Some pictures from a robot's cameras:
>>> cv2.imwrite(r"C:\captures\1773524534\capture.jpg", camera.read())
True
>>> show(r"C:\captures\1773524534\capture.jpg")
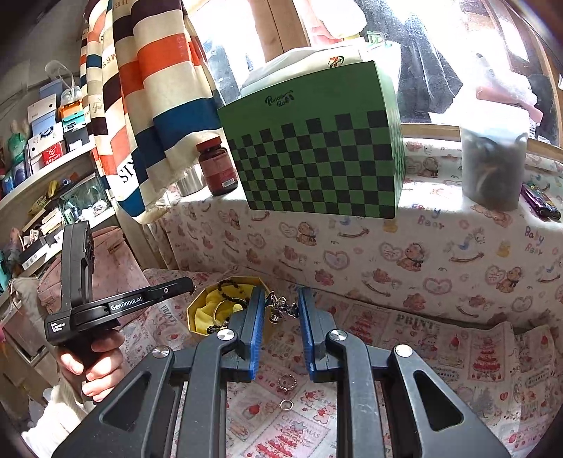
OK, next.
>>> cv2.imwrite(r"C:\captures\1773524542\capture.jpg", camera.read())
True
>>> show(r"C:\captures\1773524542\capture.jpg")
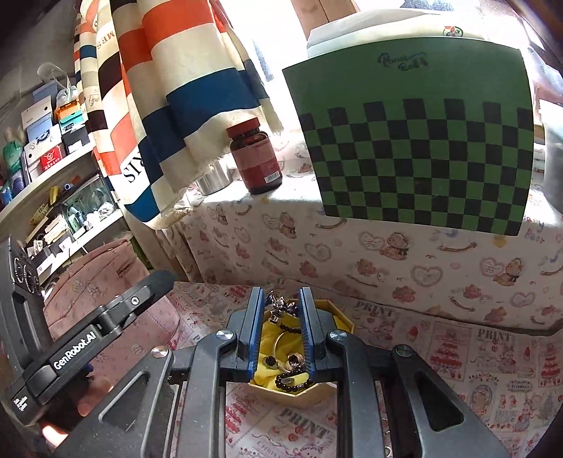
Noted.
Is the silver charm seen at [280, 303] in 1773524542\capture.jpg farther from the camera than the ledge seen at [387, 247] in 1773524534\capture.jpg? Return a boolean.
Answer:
false
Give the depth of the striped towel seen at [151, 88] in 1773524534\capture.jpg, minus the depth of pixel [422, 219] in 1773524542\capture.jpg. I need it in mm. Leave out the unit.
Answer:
106
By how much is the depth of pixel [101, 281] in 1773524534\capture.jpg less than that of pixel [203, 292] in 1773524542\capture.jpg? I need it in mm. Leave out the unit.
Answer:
120
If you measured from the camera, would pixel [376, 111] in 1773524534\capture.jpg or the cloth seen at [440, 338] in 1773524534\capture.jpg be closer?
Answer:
pixel [376, 111] in 1773524534\capture.jpg
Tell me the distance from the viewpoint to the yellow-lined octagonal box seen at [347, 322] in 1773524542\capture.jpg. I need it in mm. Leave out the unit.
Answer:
206
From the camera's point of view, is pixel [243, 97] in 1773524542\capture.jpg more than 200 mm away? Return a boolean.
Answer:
true
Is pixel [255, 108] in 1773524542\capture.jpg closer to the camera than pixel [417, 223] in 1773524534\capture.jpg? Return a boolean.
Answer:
false
